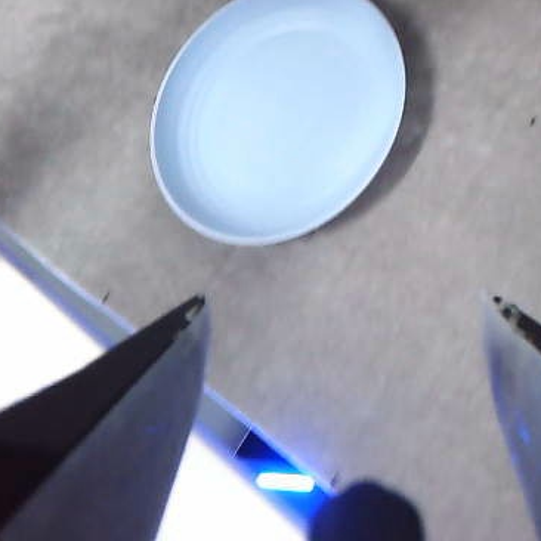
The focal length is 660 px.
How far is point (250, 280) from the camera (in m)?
0.463
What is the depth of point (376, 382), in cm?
41.0
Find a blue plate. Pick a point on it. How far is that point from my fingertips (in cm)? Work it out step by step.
Where the fingertips would meet: at (357, 312), depth ≈ 13.4 cm
Blue plate: at (281, 98), depth ≈ 49.8 cm
Ahead = object depth - fingertip depth = 49.8 - 13.4 = 36.4 cm
Right of the fingertips ≈ -5.7 cm
Down from the fingertips ≈ -9.0 cm
Straight-line distance = √(ahead² + right² + down²) = √(36.4² + (-5.7)² + (-9.0)²) = 37.9 cm
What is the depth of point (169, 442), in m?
0.108
